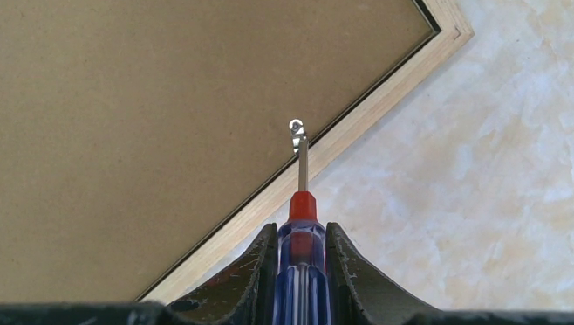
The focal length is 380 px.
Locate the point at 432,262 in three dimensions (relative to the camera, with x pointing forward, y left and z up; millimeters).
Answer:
(271, -108, -74)

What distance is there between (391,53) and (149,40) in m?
0.135

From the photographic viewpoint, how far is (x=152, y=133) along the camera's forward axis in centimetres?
21.9

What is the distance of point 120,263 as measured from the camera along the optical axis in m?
0.235

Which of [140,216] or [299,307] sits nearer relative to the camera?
[299,307]

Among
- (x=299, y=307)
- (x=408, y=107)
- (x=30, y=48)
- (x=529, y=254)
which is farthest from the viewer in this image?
(x=529, y=254)

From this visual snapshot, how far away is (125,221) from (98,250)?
2.5 cm

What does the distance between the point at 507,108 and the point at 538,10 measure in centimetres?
6.4

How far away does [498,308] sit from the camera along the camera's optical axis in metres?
0.288

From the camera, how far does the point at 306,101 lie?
22.3 cm

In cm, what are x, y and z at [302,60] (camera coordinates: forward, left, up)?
(21.7, -0.9, 5.8)

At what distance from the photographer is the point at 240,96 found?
21.9cm

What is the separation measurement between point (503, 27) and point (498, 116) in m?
0.057

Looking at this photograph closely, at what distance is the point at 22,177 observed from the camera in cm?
21.9

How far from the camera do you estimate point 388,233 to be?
10.27 inches

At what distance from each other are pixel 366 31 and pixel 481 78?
3.42 inches

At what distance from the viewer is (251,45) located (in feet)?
0.698

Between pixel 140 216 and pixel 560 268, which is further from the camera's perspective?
pixel 560 268

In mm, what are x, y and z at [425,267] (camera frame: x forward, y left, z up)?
(271, -103, -78)

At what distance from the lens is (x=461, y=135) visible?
0.249 meters

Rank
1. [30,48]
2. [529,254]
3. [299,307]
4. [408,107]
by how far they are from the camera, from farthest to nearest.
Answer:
[529,254] > [408,107] > [30,48] > [299,307]

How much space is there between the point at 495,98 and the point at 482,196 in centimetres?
6.9

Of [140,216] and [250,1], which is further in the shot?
[140,216]
